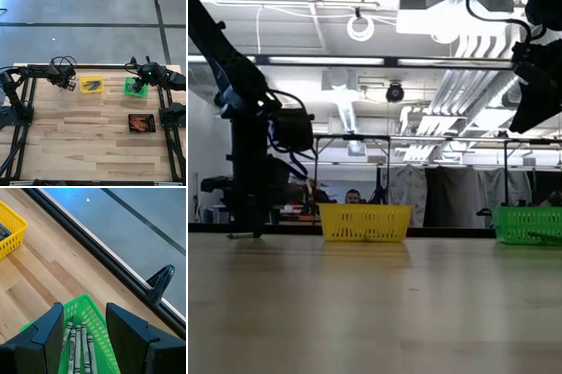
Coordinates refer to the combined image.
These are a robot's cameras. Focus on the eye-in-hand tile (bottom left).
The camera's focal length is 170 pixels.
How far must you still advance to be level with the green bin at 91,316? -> 0.134 metres
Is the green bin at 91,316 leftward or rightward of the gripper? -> right
